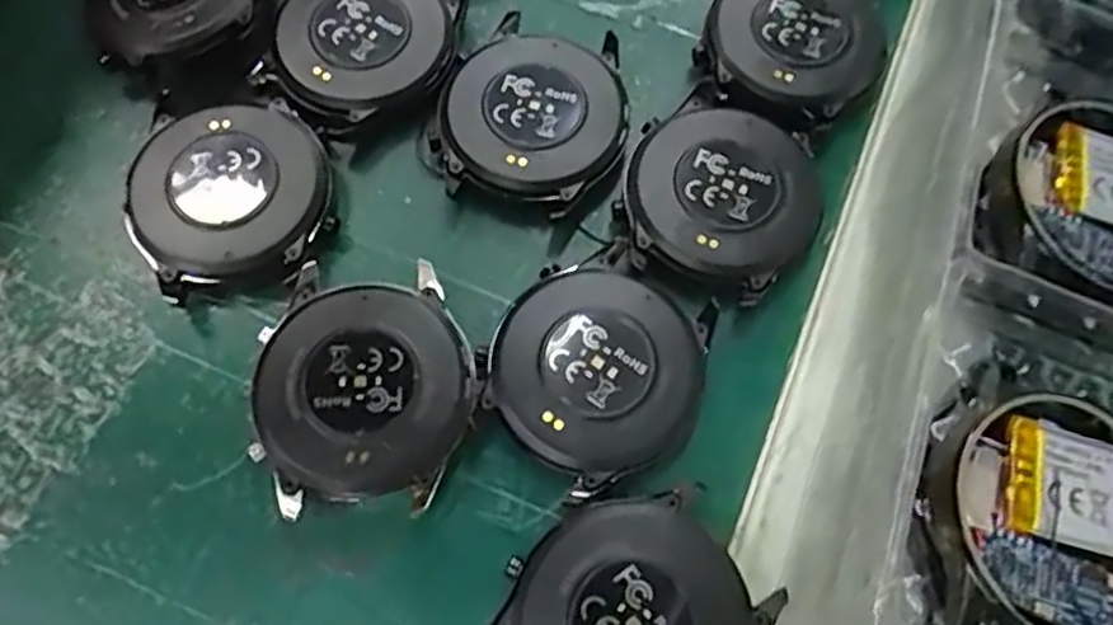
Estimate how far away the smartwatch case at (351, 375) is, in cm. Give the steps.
Edge pixels: (419, 259), (419, 515)
True span ≈ 5.4 cm
Apparent span = 515 - 259 = 256 px
Focal length ≈ 800 px
Depth = focal length * true span / apparent span = 800 * 5.4 / 256 = 16.9 cm
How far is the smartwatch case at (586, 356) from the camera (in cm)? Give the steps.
Edge pixels: (531, 453), (712, 304)
True span ≈ 5.0 cm
Apparent span = sqrt((712 - 531)^2 + (453 - 304)^2) = 234 px
Depth = focal length * true span / apparent span = 800 * 5.0 / 234 = 17.1 cm
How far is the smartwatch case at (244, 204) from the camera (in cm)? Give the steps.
Edge pixels: (123, 218), (338, 219)
True span ≈ 4.9 cm
Apparent span = sqrt((338 - 123)^2 + (219 - 218)^2) = 215 px
Depth = focal length * true span / apparent span = 800 * 4.9 / 215 = 18.2 cm
